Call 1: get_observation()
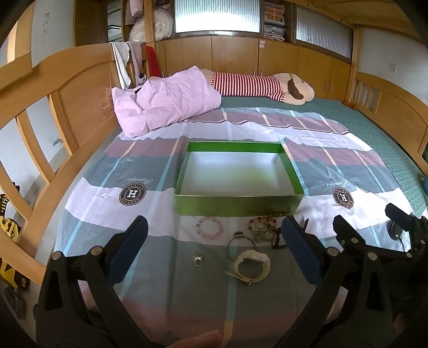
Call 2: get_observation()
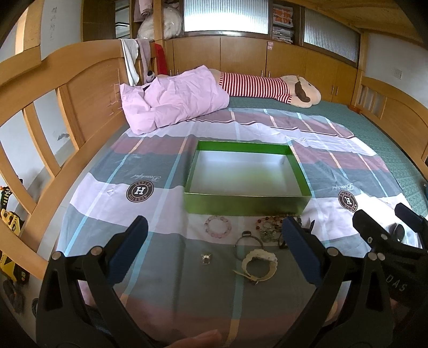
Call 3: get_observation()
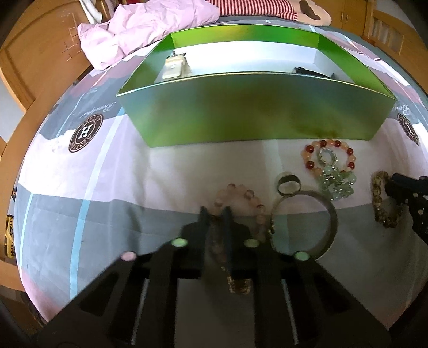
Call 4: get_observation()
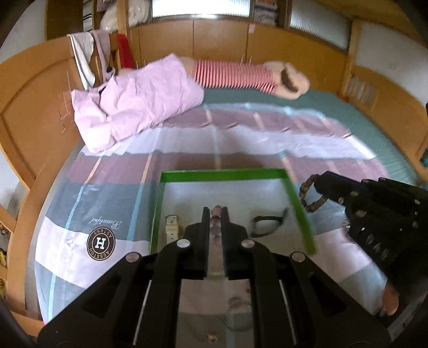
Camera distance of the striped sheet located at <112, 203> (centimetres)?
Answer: 34.5
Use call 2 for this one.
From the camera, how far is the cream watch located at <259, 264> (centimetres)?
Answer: 27.0
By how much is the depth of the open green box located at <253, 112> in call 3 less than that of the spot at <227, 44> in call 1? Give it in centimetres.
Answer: 89.8
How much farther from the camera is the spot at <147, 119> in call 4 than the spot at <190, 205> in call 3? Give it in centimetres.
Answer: 40.2
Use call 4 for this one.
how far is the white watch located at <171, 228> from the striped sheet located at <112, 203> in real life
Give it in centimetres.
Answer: 19.9
